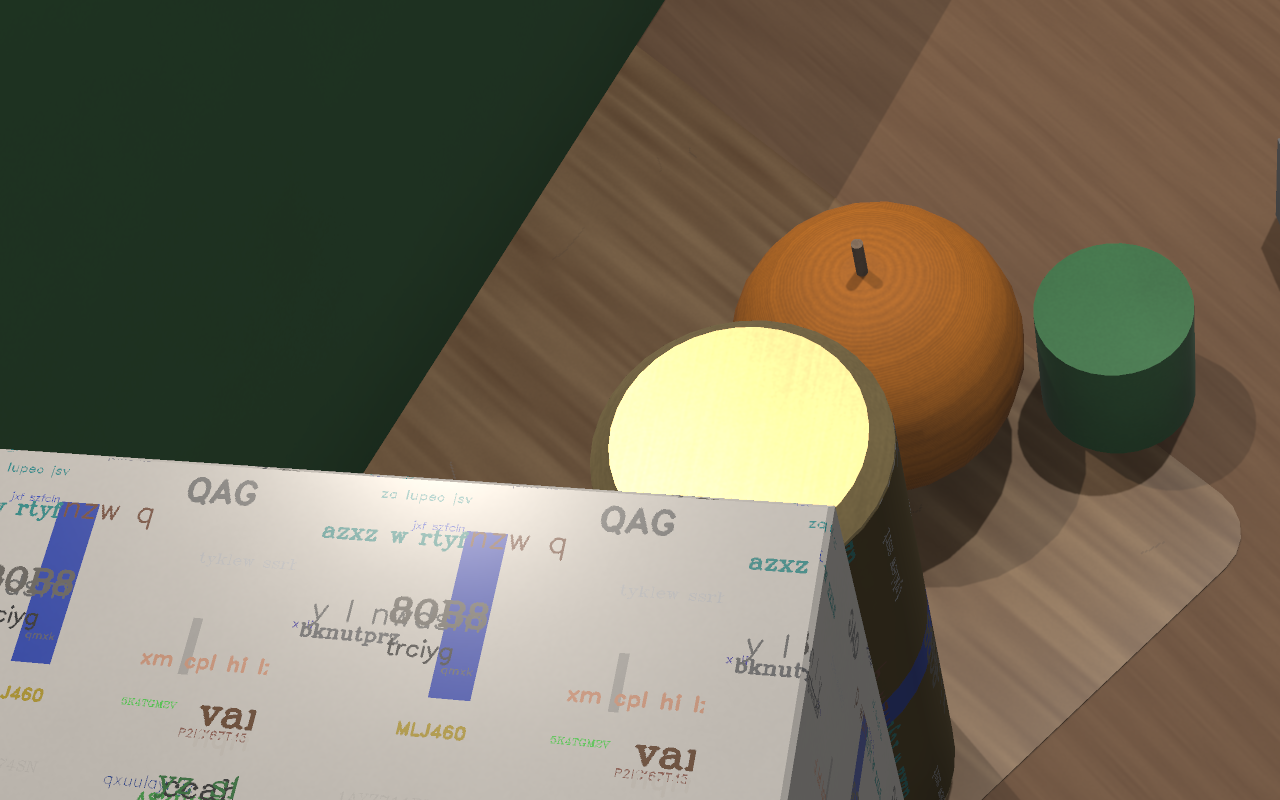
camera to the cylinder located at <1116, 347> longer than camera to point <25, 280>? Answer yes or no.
yes

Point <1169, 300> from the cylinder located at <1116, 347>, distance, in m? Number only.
0.016

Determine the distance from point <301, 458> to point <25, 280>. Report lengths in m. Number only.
0.123

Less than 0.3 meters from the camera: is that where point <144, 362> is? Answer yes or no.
no

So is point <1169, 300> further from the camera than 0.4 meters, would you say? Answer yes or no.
yes

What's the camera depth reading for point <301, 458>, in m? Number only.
0.623

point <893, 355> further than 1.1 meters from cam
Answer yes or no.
no

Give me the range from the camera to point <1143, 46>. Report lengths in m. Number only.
0.678

